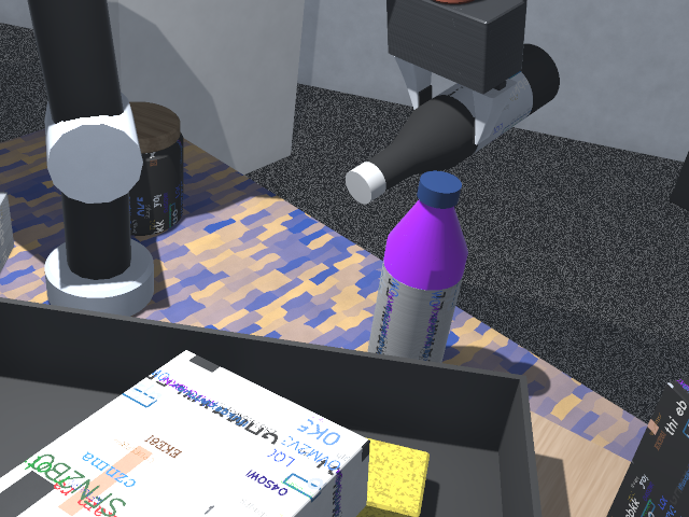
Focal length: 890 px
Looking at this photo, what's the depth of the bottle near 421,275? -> 25.4 inches
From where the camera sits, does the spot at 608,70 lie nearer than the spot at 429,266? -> nope
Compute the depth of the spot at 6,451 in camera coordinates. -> 24.5 inches
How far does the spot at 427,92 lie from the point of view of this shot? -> 30.8 inches
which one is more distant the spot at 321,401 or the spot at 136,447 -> the spot at 321,401
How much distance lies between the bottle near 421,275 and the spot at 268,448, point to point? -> 7.0 inches
